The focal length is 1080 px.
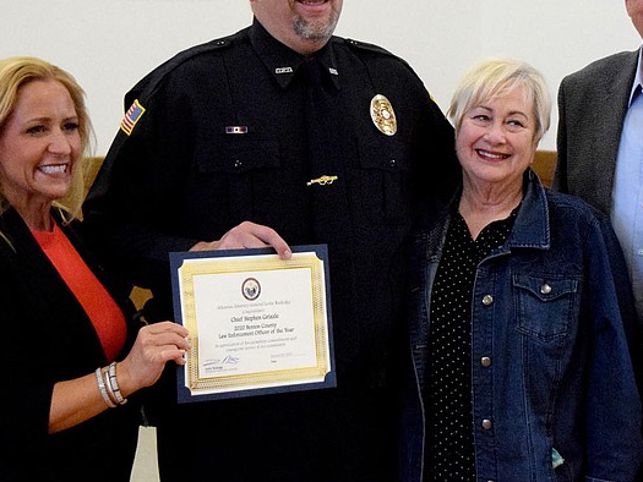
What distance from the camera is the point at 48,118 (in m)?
2.07

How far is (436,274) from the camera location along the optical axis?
7.25 feet

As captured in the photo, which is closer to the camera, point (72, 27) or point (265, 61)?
point (265, 61)

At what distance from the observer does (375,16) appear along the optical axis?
23.6 feet

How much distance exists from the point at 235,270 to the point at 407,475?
559 mm

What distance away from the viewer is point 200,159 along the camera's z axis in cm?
226

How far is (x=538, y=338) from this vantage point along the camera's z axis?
213 cm

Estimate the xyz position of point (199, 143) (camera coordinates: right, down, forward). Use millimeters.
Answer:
(-256, -204, 2272)

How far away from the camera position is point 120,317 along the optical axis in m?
2.18

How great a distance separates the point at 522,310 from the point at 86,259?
87 cm

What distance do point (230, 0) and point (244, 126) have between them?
4.67 metres

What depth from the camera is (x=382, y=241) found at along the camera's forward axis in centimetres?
227

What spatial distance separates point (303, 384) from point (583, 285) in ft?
1.98

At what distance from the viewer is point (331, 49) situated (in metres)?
2.41

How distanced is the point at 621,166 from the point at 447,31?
519 cm

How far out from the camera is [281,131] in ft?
7.50

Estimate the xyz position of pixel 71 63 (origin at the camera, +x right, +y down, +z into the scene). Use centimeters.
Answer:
(-147, -105, 644)

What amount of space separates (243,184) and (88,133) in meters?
0.34

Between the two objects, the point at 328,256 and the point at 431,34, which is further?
the point at 431,34

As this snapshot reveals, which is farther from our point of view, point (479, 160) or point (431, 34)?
point (431, 34)

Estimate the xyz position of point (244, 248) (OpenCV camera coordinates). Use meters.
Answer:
(-0.15, 0.02, 2.07)
